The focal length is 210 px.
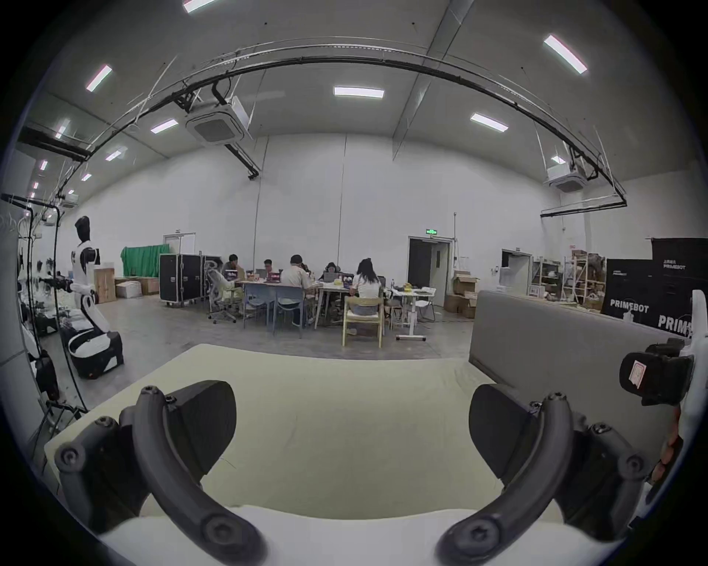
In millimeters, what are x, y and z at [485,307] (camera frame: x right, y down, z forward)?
(847, 150, 1180)

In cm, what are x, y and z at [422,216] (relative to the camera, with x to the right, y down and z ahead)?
(207.8, -205.5, 599.9)

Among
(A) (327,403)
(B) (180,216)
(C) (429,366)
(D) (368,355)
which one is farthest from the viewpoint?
(B) (180,216)

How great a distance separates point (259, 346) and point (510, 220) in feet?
28.169

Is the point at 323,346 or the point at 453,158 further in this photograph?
the point at 453,158

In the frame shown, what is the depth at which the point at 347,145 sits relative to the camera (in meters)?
5.687

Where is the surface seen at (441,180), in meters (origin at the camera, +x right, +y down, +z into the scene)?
(2.852, -3.382, 5.933)

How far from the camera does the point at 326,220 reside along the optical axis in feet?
19.163

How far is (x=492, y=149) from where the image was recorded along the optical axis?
5.251m

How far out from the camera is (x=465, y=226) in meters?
6.103

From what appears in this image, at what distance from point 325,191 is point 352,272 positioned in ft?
8.322

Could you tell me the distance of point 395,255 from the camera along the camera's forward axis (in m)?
6.036

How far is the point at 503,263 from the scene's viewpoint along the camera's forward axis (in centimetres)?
683.3

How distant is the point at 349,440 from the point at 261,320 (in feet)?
12.304

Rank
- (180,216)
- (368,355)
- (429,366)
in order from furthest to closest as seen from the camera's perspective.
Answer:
(180,216)
(368,355)
(429,366)

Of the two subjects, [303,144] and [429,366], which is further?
[303,144]

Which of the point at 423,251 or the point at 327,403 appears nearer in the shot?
the point at 327,403

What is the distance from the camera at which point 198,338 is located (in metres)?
2.458

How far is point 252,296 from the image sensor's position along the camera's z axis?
3245mm

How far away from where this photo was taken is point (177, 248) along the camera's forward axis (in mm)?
5583

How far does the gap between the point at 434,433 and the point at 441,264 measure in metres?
6.609

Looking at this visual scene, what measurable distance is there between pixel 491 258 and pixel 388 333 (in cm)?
526.4

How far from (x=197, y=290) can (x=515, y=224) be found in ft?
35.040
